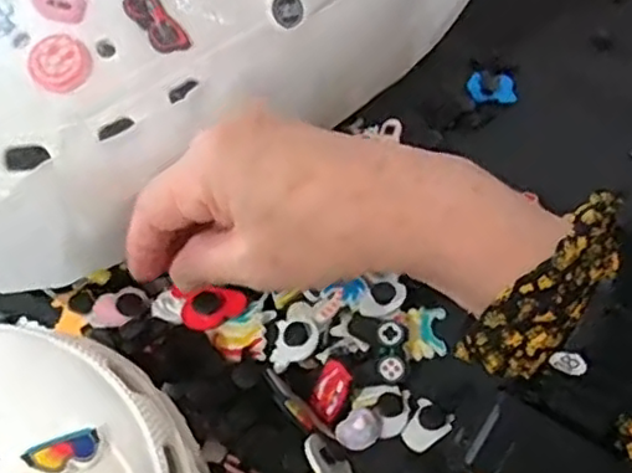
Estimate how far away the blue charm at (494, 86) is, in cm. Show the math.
Edge pixels: (465, 87), (516, 89)
Actual span ~ 3.1 cm
Apparent span = sqrt((516 - 465)**2 + (89 - 87)**2) = 51 px
Focal length ~ 740 px
Distance = focal length * actual span / apparent span = 740 * 3.1 / 51 = 45.0 cm
